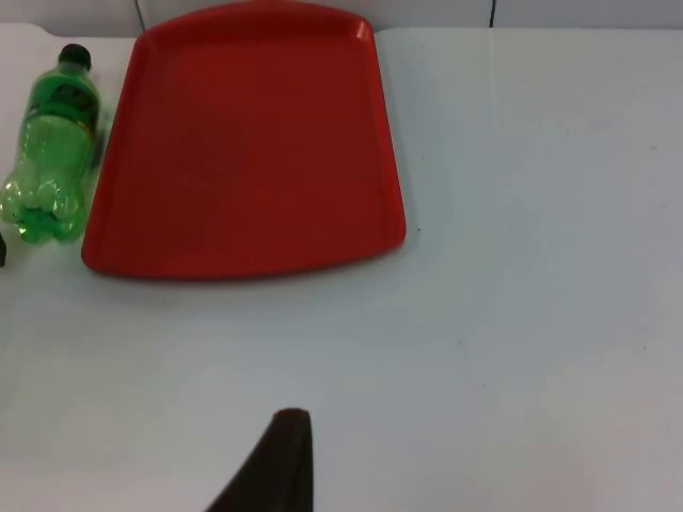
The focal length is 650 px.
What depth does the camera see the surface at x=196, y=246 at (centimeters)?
The surface at x=196, y=246 is at a depth of 52.1 cm.
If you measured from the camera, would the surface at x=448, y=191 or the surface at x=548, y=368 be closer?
Of the surface at x=448, y=191 and the surface at x=548, y=368, the camera is closer to the surface at x=548, y=368.
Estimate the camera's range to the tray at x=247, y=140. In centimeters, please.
The z-distance from the camera to the tray at x=247, y=140 is 60.6 cm.
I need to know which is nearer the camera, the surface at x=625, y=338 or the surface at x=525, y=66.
When the surface at x=625, y=338 and the surface at x=525, y=66 are compared by distance to the camera, the closer is the surface at x=625, y=338.
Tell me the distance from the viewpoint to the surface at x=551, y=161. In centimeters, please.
The surface at x=551, y=161 sits 57.5 cm from the camera.
